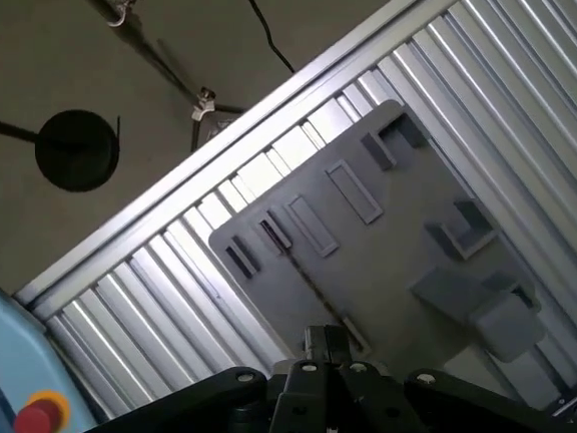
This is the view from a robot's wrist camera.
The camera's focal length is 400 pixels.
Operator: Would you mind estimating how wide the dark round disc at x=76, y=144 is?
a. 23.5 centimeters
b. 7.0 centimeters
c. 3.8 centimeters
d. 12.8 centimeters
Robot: a
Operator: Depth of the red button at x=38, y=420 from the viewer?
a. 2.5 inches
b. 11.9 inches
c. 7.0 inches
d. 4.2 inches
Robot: b
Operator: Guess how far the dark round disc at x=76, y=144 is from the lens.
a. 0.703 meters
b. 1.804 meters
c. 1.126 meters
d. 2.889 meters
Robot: c
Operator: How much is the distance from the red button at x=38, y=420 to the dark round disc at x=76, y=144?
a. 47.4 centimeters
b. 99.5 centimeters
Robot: b
